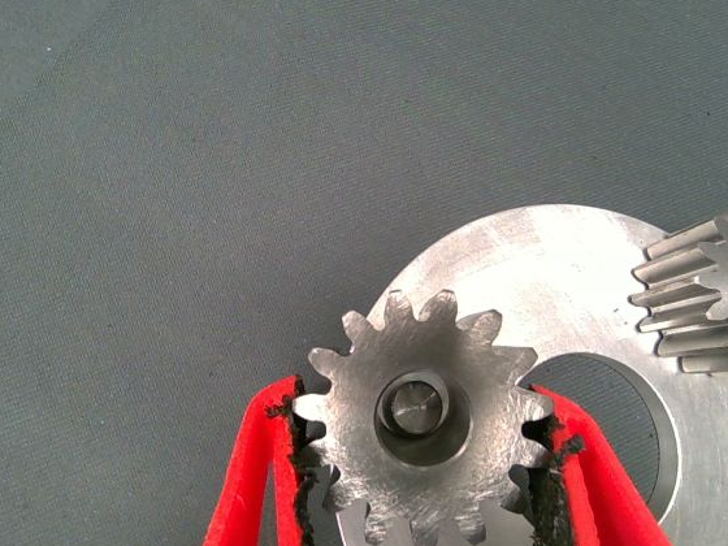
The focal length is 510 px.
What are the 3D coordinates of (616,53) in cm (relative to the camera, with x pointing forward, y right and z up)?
(16.3, 8.2, 7.1)

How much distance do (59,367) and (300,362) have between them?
0.059 meters

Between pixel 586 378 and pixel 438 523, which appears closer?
pixel 438 523

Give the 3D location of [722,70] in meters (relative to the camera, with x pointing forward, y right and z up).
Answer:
(0.166, 0.119, 0.067)

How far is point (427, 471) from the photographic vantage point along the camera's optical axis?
77 mm

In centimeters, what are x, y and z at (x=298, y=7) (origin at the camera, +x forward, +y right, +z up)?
(15.3, -2.0, 8.1)

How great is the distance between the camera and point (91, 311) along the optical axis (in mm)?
126

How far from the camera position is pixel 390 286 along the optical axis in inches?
5.03

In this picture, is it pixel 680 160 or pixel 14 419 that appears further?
pixel 680 160

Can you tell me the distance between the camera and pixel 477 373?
0.079 m

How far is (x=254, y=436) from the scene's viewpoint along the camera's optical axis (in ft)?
0.255

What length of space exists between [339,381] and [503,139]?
0.102 metres

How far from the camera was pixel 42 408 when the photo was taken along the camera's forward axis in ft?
0.393

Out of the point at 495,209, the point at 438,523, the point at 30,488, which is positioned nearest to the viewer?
the point at 438,523

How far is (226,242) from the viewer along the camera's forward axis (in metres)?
0.134

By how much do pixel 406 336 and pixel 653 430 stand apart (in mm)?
96

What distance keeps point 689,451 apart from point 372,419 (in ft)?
0.327

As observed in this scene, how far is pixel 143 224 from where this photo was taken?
13.3cm

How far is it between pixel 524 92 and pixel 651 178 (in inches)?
1.85

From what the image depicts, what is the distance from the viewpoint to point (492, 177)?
0.147m

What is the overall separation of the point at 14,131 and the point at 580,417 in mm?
151

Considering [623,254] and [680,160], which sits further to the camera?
[680,160]

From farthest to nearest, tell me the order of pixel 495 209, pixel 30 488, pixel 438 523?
pixel 495 209
pixel 30 488
pixel 438 523
